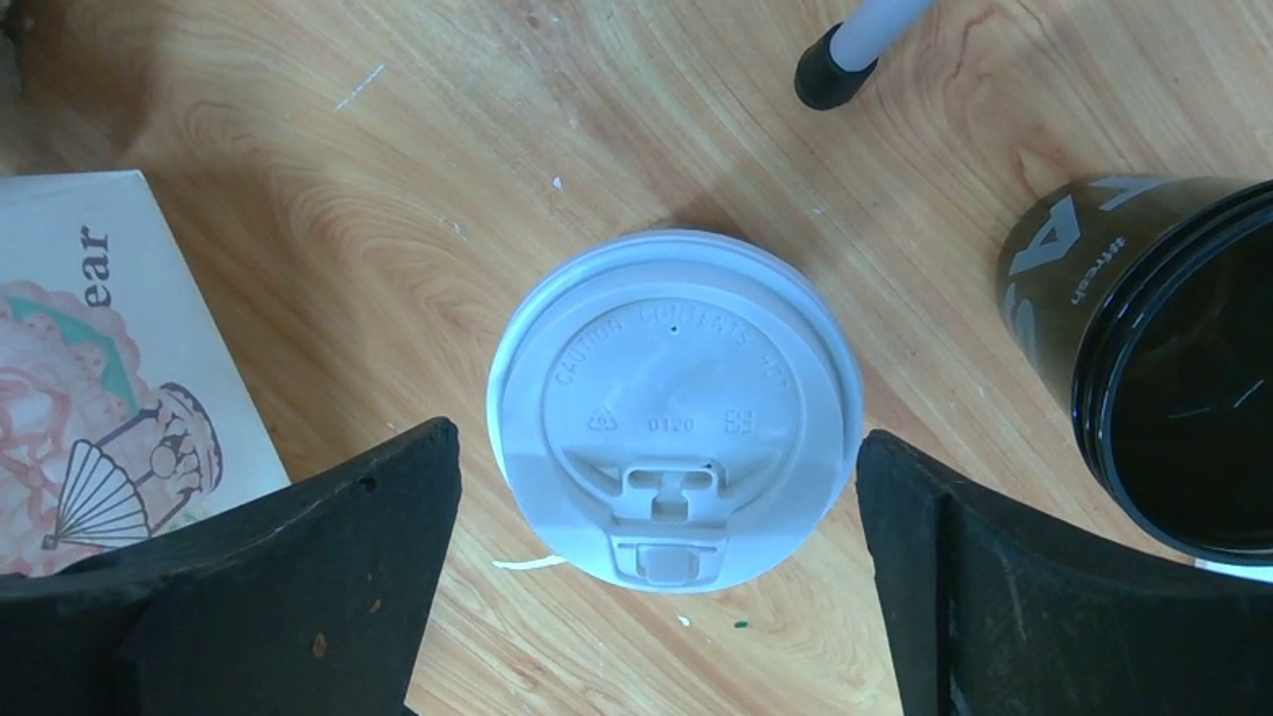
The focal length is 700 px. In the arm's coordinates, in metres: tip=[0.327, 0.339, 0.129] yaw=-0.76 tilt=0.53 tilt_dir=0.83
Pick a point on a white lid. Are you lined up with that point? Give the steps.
White lid: pixel (678, 397)
Spot straight below the gripper: (658, 418)
Error right in the picture ≈ 0.004 m
Error up in the picture ≈ 0.006 m
Picture right, in the arm's axes = (cos(yaw), sin(yaw)) = (cos(-0.76), sin(-0.76)) = (0.725, -0.689)
Picture up, in the arm's axes = (-sin(yaw), cos(yaw)) = (0.689, 0.725)
Move = error right × picture right + error up × picture up = 0.004 × (0.725, -0.689) + 0.006 × (0.689, 0.725) = (0.007, 0.002) m
Goal = tip + move = (0.327, 0.339) + (0.007, 0.002) = (0.334, 0.341) m
Distance to move = √(0.007² + 0.002²) = 0.007 m
Lined up (within 0.02 m)? 0.007 < 0.02, so yes
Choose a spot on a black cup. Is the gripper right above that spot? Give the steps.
Black cup: pixel (1202, 428)
Spot straight below the gripper: (658, 418)
Error right in the picture ≈ 0.152 m
Error up in the picture ≈ -0.021 m
Picture right, in the arm's axes = (cos(yaw), sin(yaw)) = (cos(-0.76), sin(-0.76)) = (0.725, -0.689)
Picture up, in the arm's axes = (-sin(yaw), cos(yaw)) = (0.689, 0.725)
Move = error right × picture right + error up × picture up = 0.152 × (0.725, -0.689) + (-0.021) × (0.689, 0.725) = (0.096, -0.120) m
Goal = tip + move = (0.327, 0.339) + (0.096, -0.120) = (0.423, 0.219) m
Distance to move = √(0.096² + (-0.120)²) = 0.154 m
Lined up (within 0.02 m)? 0.154 ≥ 0.02, so no
